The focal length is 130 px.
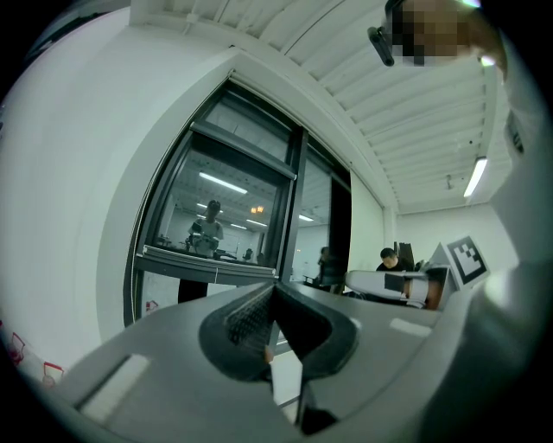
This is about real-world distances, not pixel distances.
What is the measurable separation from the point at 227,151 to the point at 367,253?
1957 mm

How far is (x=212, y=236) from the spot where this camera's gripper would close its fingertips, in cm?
67.2

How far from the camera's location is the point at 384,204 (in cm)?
233.5

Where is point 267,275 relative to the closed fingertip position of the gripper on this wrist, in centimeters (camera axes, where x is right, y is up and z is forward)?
(-6.2, -27.9, 62.8)

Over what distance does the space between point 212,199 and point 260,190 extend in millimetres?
330

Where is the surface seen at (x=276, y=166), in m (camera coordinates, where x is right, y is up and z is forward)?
(-0.004, 0.363, 0.854)

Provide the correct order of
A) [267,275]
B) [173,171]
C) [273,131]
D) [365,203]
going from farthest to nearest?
[365,203] > [273,131] > [267,275] > [173,171]

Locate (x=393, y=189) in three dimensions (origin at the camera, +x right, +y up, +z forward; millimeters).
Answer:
(2443, 622, 2158)

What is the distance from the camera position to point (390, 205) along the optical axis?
2402 mm

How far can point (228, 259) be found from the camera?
2.309 feet

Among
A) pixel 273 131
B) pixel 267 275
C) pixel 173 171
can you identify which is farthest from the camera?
pixel 273 131

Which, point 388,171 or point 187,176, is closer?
point 187,176

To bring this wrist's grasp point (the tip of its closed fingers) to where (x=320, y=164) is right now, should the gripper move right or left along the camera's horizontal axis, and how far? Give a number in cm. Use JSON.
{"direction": "right", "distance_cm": 51.9}

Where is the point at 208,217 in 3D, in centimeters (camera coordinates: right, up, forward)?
(-37.6, 1.1, 67.7)

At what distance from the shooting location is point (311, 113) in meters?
1.03

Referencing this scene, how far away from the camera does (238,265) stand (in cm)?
64.5

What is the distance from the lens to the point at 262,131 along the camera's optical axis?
1.08 metres

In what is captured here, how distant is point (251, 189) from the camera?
848 millimetres

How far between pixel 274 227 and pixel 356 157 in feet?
4.76

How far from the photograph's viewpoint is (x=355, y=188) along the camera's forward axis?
153.5 centimetres

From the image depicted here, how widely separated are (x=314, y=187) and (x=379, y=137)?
1166 mm

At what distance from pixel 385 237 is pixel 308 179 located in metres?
2.22

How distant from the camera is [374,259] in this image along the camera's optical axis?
1716 millimetres

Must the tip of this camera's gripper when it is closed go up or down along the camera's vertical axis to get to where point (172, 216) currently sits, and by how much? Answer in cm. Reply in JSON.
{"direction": "up", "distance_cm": 6.8}

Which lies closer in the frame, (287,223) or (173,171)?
(173,171)

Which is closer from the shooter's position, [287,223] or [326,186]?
[287,223]

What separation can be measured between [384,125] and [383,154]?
51.7 cm
